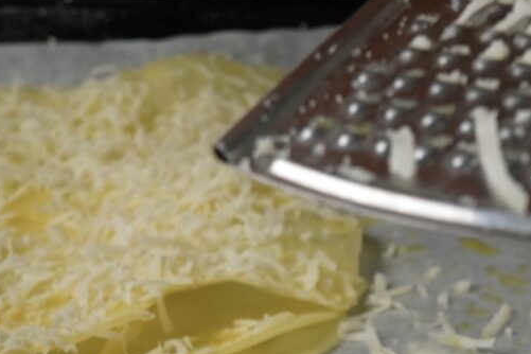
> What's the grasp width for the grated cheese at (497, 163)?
It measures about 0.4cm.
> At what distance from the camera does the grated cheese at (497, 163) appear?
The depth is 30.1cm.
